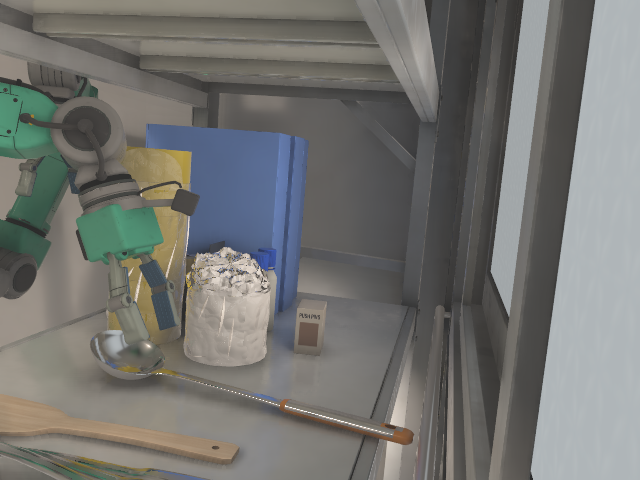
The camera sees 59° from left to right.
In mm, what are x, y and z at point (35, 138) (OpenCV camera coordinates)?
(-292, -104, 586)

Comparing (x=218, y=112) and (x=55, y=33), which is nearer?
(x=55, y=33)

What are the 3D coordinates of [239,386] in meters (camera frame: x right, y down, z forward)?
(-0.100, 0.182, 0.711)

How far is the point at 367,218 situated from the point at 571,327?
1.063 meters

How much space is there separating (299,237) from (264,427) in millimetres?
615

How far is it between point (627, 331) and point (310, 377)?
1.934 feet

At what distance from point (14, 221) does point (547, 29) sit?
1199mm

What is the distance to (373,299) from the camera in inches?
53.74

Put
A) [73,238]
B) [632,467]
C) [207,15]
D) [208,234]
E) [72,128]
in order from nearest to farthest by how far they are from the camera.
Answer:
[632,467]
[72,128]
[207,15]
[208,234]
[73,238]

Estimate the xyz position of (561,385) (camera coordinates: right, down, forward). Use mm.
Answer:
(126, 76, 297)

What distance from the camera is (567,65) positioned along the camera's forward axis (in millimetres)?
251

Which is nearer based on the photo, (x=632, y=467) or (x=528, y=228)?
(x=632, y=467)

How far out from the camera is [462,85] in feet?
4.159

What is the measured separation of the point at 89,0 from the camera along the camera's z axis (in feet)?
2.128

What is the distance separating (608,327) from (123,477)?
1.263ft

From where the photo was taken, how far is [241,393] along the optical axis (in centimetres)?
65.6

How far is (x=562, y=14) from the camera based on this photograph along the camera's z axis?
0.818 ft

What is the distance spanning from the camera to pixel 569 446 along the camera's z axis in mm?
267

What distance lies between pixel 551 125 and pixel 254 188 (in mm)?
766

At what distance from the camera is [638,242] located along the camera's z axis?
0.203 meters

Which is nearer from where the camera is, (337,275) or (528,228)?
(528,228)

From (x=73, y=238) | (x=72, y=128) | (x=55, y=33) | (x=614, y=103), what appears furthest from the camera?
(x=73, y=238)

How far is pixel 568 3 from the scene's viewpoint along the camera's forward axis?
0.814 ft
